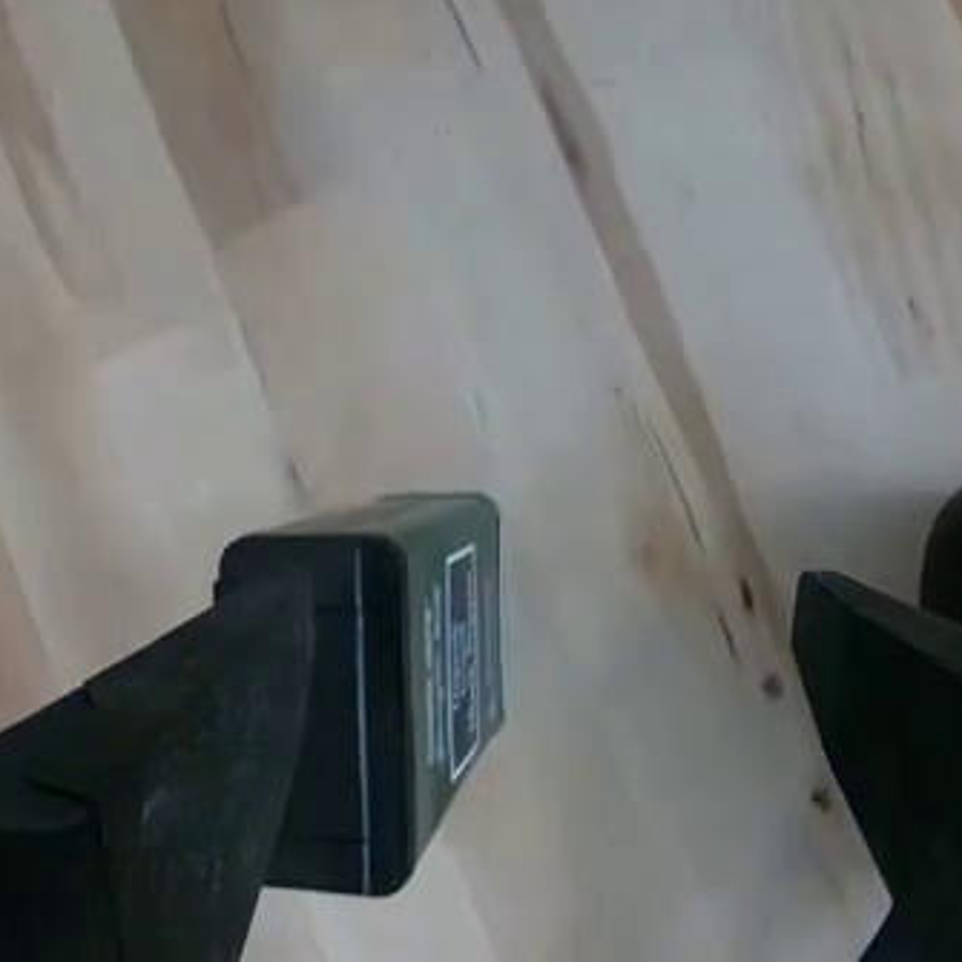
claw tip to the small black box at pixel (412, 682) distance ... 5.0 cm
